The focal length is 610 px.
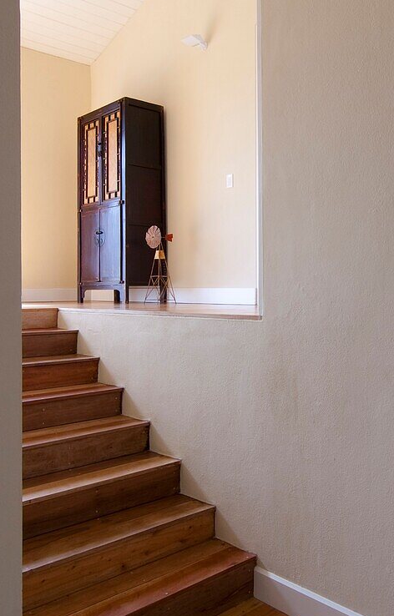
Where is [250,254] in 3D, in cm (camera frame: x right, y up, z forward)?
(42, 43, 482)

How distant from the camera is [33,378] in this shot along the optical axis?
3.24 metres

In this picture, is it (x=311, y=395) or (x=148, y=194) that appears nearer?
(x=311, y=395)

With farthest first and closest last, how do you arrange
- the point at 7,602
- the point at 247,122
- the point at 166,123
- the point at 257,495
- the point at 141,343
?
the point at 166,123, the point at 247,122, the point at 141,343, the point at 257,495, the point at 7,602

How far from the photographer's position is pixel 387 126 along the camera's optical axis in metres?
1.98

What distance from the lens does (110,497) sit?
263cm

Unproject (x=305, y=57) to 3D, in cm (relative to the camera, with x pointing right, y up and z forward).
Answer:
(41, 94, 224)

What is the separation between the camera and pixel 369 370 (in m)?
2.08

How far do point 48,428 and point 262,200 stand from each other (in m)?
1.52

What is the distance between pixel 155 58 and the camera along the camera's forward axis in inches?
223

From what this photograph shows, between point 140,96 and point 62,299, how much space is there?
89.9 inches

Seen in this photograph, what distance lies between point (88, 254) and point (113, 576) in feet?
13.0

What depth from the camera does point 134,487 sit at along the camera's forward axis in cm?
273

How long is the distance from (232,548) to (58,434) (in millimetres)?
929

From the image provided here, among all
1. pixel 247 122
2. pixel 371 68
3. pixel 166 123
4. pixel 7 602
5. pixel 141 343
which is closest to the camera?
pixel 7 602

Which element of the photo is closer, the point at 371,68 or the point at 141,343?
the point at 371,68

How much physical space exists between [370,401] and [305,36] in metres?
1.35

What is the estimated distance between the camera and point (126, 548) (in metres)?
2.39

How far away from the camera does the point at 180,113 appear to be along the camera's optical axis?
214 inches

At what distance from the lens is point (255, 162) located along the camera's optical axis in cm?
465

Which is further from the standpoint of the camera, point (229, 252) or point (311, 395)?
point (229, 252)

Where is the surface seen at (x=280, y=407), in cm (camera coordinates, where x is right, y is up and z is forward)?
(32, -38, 239)

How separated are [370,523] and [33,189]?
507 cm
